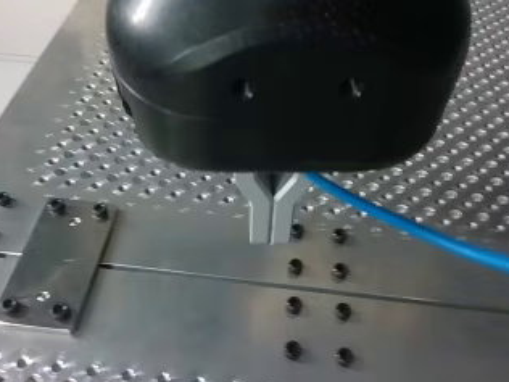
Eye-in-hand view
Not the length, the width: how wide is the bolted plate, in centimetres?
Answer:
5.2 cm
